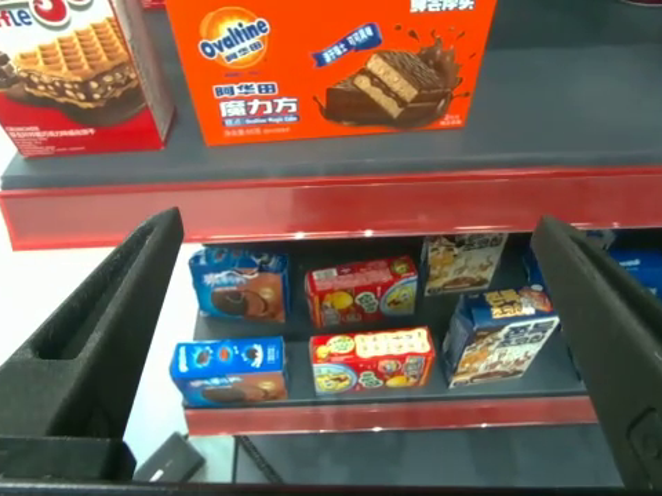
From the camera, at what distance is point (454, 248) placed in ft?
2.158

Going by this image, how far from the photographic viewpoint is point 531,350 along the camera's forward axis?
590 millimetres

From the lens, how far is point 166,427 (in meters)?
1.176

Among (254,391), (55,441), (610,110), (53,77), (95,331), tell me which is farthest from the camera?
(254,391)

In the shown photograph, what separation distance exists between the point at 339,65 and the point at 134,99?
12.4 cm

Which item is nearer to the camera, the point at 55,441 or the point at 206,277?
the point at 55,441

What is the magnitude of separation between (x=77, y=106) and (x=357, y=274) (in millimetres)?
448

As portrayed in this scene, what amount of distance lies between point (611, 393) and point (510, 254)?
0.694m

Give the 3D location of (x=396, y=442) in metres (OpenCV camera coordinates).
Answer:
(0.149, 0.440, 1.023)

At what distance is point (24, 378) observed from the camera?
7.3 cm

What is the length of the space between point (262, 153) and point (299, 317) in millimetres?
455

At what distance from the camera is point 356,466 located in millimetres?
1029

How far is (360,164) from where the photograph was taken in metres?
0.287

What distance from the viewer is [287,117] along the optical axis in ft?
0.945

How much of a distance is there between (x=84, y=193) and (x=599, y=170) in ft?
1.070

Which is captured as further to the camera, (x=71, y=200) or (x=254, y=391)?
(x=254, y=391)

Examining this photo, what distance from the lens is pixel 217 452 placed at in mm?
1143

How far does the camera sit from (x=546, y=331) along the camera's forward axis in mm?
557

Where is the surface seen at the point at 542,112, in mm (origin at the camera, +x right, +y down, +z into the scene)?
(149, -95, 322)

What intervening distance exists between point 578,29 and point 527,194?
0.699ft

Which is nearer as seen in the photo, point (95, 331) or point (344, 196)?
point (95, 331)

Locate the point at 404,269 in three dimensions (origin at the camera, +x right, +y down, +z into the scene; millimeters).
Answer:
(106, 30, 654)

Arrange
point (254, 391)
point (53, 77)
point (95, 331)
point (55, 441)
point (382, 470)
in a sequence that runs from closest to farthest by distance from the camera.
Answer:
point (55, 441) < point (95, 331) < point (53, 77) < point (254, 391) < point (382, 470)
